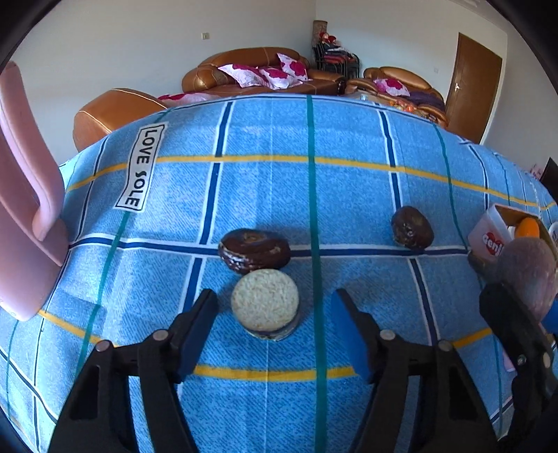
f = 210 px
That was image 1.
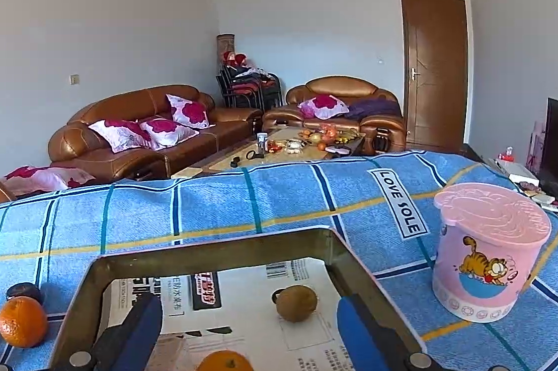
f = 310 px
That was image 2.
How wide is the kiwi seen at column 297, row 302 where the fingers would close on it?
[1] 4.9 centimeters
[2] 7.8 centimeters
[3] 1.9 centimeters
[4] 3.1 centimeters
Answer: 4
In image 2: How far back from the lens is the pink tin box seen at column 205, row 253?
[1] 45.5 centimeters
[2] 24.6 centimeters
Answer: 2
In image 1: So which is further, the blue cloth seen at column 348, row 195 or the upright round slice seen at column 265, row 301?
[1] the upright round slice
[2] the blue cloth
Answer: 2
